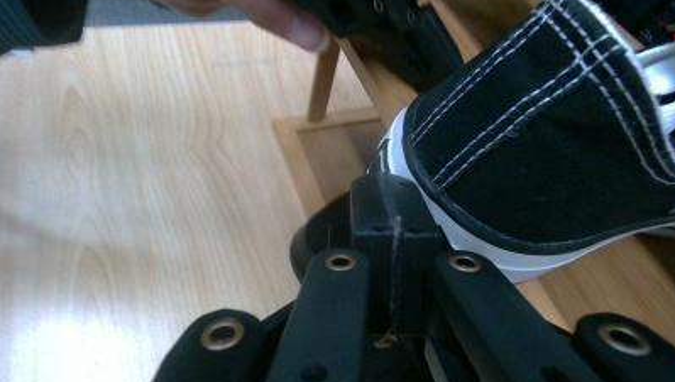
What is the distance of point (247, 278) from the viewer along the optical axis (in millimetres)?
308

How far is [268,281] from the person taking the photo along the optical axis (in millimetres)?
309

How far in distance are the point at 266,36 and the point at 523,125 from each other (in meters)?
0.452

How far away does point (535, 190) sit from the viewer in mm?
111

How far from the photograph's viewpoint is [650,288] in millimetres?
149

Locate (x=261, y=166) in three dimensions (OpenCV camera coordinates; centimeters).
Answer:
(-7.6, -2.5, 37.0)

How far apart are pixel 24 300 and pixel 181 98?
0.745 feet

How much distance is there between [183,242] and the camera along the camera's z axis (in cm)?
31.3

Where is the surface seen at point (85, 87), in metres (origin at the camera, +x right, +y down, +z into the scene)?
(-0.258, -0.107, 0.379)

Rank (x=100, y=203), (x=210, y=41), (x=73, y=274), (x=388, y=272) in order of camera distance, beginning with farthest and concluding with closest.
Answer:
(x=210, y=41) > (x=100, y=203) > (x=73, y=274) > (x=388, y=272)

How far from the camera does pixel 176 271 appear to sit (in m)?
0.299

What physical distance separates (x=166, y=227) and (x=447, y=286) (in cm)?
30.0

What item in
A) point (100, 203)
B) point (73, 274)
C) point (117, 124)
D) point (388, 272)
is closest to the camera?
point (388, 272)

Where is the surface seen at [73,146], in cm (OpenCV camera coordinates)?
(-24.3, -4.1, 34.1)

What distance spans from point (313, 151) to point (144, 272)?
0.190 meters

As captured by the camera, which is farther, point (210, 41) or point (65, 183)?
point (210, 41)

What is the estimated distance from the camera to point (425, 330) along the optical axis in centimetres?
8.2

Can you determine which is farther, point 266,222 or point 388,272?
point 266,222

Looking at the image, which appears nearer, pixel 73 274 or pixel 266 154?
pixel 73 274

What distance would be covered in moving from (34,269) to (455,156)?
31.9 centimetres

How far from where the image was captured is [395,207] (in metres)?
0.092

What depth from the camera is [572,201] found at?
109 millimetres

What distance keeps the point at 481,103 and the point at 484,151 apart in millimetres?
15
